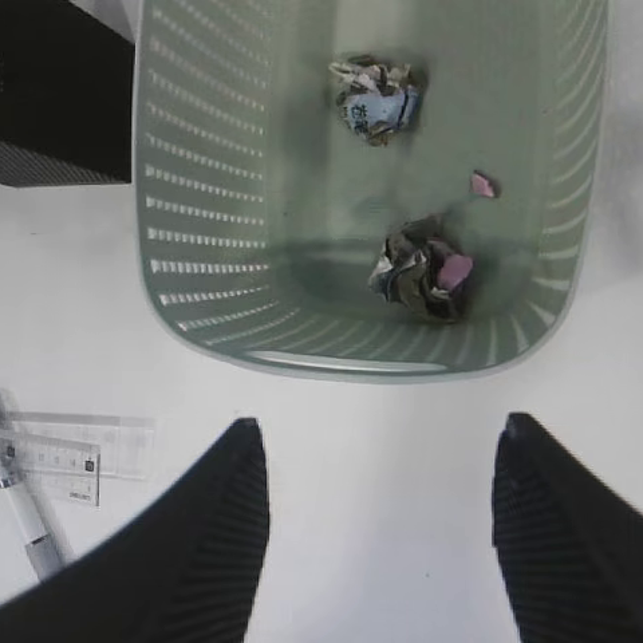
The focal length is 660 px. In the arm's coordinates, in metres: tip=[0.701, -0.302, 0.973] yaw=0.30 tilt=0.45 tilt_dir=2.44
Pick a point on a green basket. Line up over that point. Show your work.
Green basket: at (267, 206)
Going straight down, the gripper lands at: (442, 361)
Offset right in the picture ≈ -0.094 m
Offset up in the picture ≈ 0.057 m
Picture right, in the arm's axes = (cos(yaw), sin(yaw)) = (cos(0.30), sin(0.30)) = (0.955, 0.296)
Picture up, in the arm's axes = (-sin(yaw), cos(yaw)) = (-0.296, 0.955)
Move = offset right × picture right + offset up × picture up = -0.094 × (0.955, 0.296) + 0.057 × (-0.296, 0.955) = (-0.107, 0.027) m
Target = tip + move = (0.701, -0.302) + (-0.107, 0.027) = (0.594, -0.275) m
Distance to move = √((-0.107)² + 0.027²) = 0.110 m
Lined up before moving (within 0.02 m)? 0.110 ≥ 0.02, so no
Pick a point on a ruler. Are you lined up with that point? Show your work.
Ruler: at (62, 468)
Going straight down, the gripper lands at: (442, 361)
Offset right in the picture ≈ -0.206 m
Offset up in the picture ≈ -0.073 m
Picture right, in the arm's axes = (cos(yaw), sin(yaw)) = (cos(0.30), sin(0.30)) = (0.955, 0.296)
Picture up, in the arm's axes = (-sin(yaw), cos(yaw)) = (-0.296, 0.955)
Move = offset right × picture right + offset up × picture up = -0.206 × (0.955, 0.296) + (-0.073) × (-0.296, 0.955) = (-0.175, -0.131) m
Target = tip + move = (0.701, -0.302) + (-0.175, -0.131) = (0.526, -0.433) m
Distance to move = √((-0.175)² + (-0.131)²) = 0.219 m
Lined up (within 0.02 m)? 0.219 ≥ 0.02, so no
